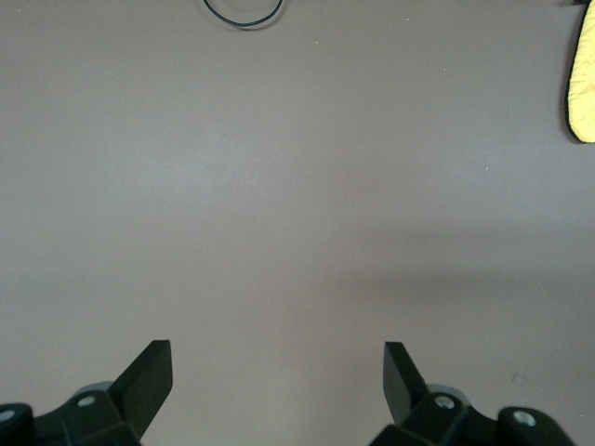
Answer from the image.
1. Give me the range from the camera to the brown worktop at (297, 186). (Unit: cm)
62.9
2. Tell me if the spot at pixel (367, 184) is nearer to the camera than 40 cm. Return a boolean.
false
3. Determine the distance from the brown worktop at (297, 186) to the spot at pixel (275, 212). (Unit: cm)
6.0
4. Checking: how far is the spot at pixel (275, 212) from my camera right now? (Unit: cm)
63.4
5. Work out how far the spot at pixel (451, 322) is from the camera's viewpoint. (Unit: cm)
64.0
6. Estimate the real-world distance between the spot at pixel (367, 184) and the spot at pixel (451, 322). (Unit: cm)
28.9
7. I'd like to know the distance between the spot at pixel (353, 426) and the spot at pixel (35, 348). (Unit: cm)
61.4
